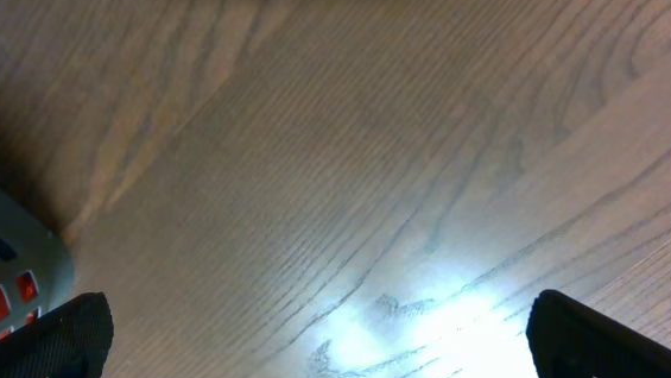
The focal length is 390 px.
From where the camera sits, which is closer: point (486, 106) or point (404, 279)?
point (486, 106)

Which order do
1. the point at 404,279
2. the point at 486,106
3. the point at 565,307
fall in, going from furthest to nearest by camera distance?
the point at 404,279, the point at 486,106, the point at 565,307

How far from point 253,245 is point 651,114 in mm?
271

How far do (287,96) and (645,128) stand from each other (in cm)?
22.7

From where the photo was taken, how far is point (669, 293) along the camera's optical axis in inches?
10.42

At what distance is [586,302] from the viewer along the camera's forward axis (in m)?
0.269

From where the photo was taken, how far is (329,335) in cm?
28.5

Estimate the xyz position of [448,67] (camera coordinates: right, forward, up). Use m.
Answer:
(0.071, 0.243, 0.076)

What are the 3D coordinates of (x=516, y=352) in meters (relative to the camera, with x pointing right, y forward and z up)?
(0.129, 0.279, -0.117)

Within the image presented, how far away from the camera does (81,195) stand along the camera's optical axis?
27.4 cm

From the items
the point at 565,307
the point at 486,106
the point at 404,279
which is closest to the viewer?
the point at 565,307

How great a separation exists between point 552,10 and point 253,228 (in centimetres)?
23.6

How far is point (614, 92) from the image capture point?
241mm

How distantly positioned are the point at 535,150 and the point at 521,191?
2.8cm

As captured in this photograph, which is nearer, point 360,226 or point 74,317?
point 74,317

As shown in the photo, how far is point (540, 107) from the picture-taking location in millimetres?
245

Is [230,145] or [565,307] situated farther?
[230,145]

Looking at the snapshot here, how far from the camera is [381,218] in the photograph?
10.42 inches

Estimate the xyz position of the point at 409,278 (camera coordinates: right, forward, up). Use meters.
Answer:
(0.051, 0.273, -0.063)

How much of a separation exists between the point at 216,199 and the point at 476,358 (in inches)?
8.62

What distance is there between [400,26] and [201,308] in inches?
9.51

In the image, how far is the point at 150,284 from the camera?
28.5cm

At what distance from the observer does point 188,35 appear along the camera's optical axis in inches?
9.72
